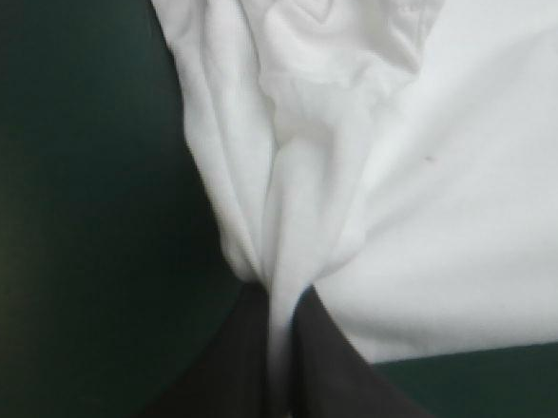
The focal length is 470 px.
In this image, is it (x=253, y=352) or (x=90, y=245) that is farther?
(x=90, y=245)

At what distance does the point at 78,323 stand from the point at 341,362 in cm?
15.6

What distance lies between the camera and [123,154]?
0.643 ft

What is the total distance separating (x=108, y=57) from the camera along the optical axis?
7.48 inches

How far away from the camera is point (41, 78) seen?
18.7 cm

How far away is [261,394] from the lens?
0.290ft

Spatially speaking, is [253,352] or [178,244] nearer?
[253,352]

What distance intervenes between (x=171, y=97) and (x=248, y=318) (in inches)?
5.02

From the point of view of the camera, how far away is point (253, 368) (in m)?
0.080

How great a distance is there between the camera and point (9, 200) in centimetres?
19.1

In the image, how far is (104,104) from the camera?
19.2cm

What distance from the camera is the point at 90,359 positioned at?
0.673 feet

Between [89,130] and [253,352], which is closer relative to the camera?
[253,352]

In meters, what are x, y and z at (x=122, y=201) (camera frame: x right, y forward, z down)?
(-0.066, 0.199, -0.003)

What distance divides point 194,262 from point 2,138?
0.091 metres

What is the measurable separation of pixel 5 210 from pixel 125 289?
0.057m

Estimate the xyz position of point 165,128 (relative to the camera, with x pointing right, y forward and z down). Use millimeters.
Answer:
(-48, 197, -34)

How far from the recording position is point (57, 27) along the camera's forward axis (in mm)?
185

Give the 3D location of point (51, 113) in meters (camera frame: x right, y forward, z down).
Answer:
(-0.091, 0.189, -0.039)

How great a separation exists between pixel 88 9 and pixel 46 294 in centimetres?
11.8

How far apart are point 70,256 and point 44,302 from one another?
0.022 meters
